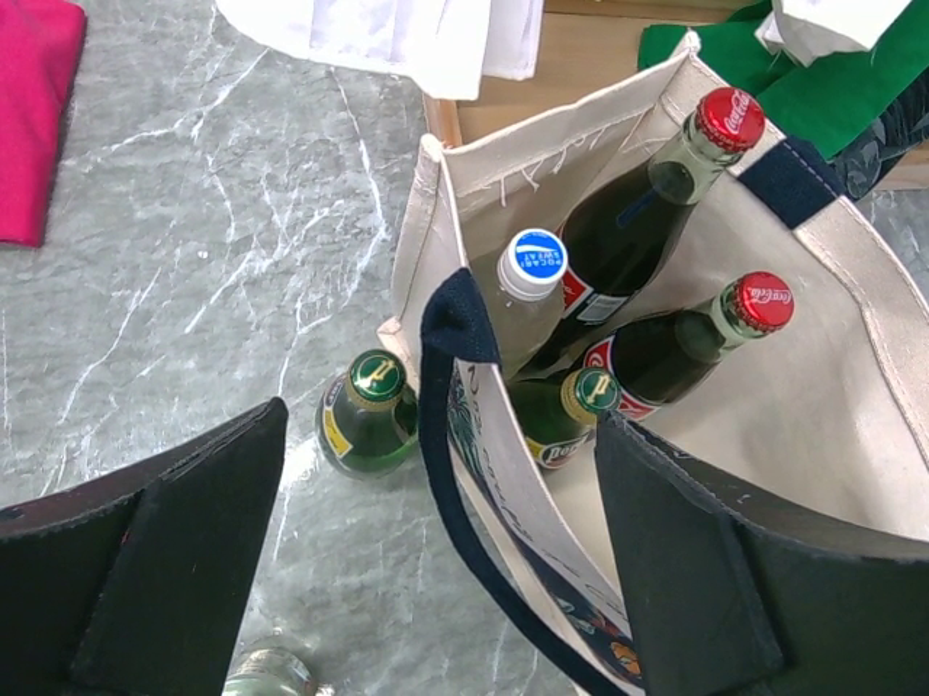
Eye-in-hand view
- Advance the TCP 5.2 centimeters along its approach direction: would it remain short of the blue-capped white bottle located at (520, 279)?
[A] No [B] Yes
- [B] Yes
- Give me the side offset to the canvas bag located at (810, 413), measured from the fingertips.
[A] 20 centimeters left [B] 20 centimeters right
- [B] 20 centimeters right
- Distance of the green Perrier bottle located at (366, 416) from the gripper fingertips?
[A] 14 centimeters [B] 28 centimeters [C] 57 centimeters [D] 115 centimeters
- [A] 14 centimeters
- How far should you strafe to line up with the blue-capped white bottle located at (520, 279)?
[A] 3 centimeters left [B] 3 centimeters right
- [B] 3 centimeters right
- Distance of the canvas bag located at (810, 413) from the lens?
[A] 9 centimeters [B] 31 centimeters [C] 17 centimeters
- [B] 31 centimeters
